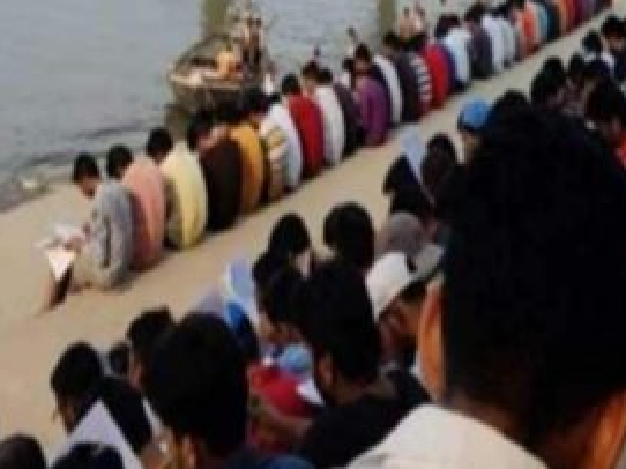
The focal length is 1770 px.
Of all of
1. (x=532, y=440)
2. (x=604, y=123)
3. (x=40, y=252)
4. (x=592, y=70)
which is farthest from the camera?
(x=40, y=252)

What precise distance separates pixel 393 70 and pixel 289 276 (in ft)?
32.1

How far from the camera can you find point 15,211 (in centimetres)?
1454

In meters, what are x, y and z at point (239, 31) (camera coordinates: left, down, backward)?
(0.87, -2.39, -20.91)

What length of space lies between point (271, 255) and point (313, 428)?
2472 mm

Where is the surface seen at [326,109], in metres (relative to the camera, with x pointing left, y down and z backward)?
(-0.11, -0.96, -13.70)

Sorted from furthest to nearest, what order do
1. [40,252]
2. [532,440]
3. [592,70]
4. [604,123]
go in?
[40,252], [592,70], [604,123], [532,440]

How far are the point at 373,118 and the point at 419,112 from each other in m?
1.41

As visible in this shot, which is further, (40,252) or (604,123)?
(40,252)

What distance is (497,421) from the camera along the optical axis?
1.85 metres

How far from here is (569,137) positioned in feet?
6.67

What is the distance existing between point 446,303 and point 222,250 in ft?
30.6

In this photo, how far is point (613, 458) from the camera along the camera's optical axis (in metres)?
1.91

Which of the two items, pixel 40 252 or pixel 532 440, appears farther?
pixel 40 252

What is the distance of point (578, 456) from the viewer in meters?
1.89

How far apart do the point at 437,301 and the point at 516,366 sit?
16 centimetres

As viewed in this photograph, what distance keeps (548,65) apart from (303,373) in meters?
5.26

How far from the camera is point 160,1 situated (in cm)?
3731

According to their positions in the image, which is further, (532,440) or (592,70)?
(592,70)

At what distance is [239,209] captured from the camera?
11947mm

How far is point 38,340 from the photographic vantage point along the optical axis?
9.48 m

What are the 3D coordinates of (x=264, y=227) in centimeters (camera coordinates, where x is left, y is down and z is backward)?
(32, -5, -1187)

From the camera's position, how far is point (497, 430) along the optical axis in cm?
178
